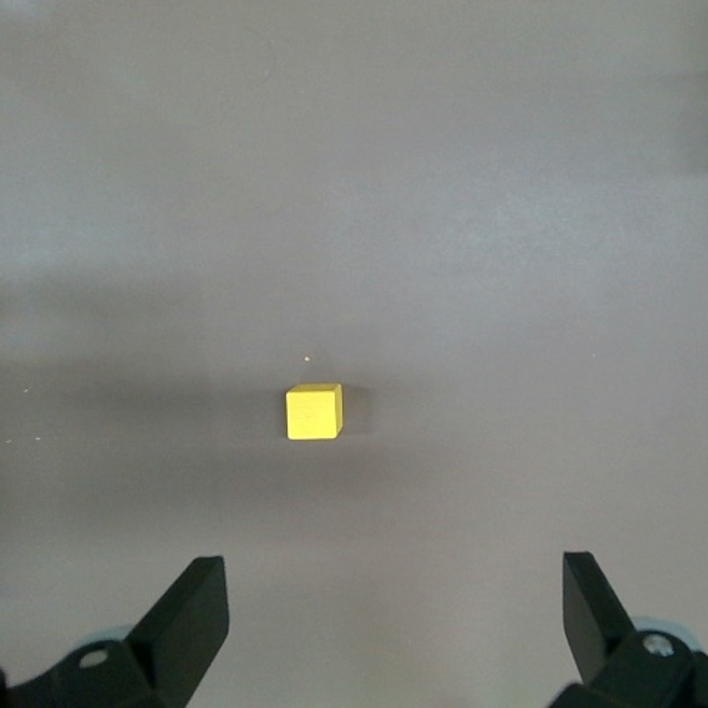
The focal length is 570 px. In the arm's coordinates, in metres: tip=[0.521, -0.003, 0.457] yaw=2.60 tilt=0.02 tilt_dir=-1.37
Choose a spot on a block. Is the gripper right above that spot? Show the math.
Block: at (313, 404)
Where the gripper would land: (426, 370)
Offset right in the image: about -0.110 m
Offset up in the image: about -0.027 m
Image right, in the arm's axes = (cos(yaw), sin(yaw)) = (cos(2.60), sin(2.60)) = (-0.857, 0.516)
Image up, in the arm's axes = (-sin(yaw), cos(yaw)) = (-0.516, -0.857)
Move = offset right * image right + offset up * image up = -0.110 * (-0.857, 0.516) + (-0.027) * (-0.516, -0.857) = (0.108, -0.034) m
New position = tip + move = (0.521, -0.003) + (0.108, -0.034) = (0.629, -0.037) m
Distance to move = sqrt(0.108^2 + (-0.034)^2) = 0.113 m
Lined up (within 0.02 m)? 0.113 >= 0.02, so no
